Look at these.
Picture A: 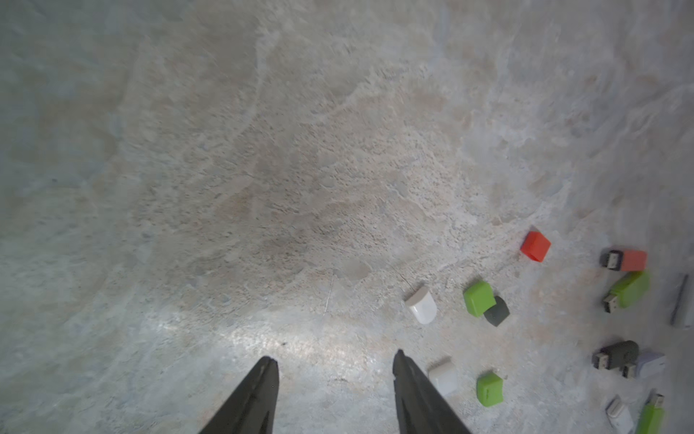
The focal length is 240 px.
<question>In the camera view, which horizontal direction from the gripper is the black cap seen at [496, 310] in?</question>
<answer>right</answer>
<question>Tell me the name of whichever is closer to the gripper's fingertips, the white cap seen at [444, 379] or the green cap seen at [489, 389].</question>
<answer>white cap</answer>
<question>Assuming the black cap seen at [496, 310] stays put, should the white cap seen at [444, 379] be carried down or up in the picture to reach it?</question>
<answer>up</answer>
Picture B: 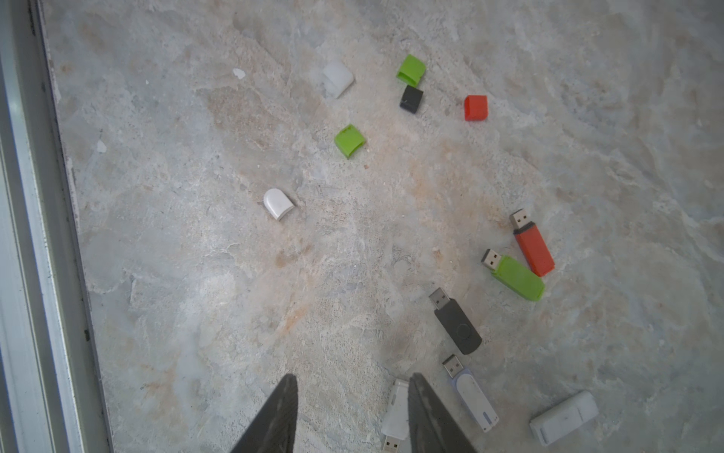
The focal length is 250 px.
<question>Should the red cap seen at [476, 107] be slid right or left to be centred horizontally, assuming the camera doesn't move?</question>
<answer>left</answer>
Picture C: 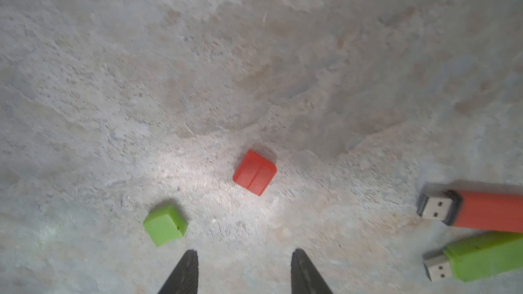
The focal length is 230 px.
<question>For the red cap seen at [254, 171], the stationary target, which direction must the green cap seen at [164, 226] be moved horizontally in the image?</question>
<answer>right</answer>
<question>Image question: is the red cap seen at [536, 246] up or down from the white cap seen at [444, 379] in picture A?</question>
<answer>up</answer>
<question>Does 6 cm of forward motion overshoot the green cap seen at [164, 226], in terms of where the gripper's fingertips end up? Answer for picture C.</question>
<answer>yes</answer>
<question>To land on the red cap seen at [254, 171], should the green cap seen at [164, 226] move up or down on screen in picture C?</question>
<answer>up</answer>
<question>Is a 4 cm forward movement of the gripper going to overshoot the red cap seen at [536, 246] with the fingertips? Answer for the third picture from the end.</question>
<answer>no</answer>
